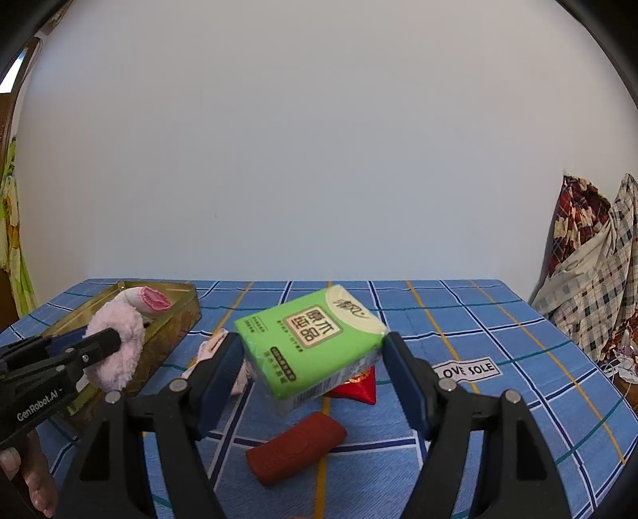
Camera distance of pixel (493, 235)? 44.9 cm.
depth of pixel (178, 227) 46.9 cm.
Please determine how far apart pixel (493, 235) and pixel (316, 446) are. 55.4 cm.
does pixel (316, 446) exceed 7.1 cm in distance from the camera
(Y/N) Y.
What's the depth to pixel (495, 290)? 43.0 cm.
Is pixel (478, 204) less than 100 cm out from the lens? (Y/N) Y.
